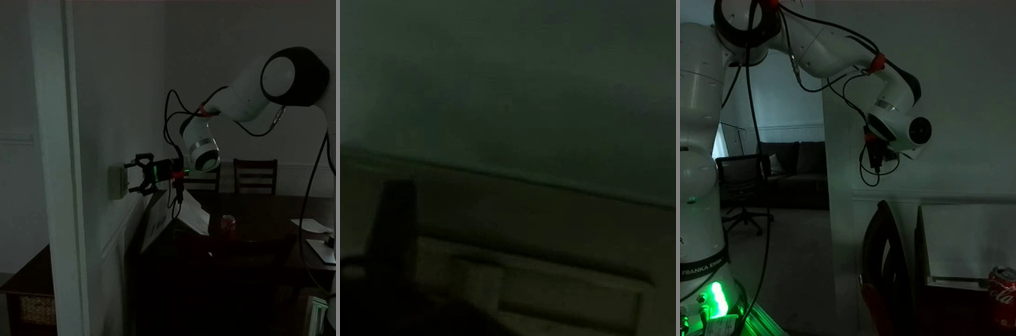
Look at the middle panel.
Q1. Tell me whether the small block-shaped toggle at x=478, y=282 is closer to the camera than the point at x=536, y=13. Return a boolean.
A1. true

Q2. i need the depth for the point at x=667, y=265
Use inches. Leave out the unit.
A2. 7.0

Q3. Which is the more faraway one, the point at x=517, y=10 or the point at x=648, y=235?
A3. point at x=517, y=10

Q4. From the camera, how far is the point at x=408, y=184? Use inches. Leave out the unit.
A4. 6.0

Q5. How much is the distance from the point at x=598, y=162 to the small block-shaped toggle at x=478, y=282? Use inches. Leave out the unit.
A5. 2.4

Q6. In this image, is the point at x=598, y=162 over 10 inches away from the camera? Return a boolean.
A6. false

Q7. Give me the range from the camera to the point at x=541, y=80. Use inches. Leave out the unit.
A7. 8.4

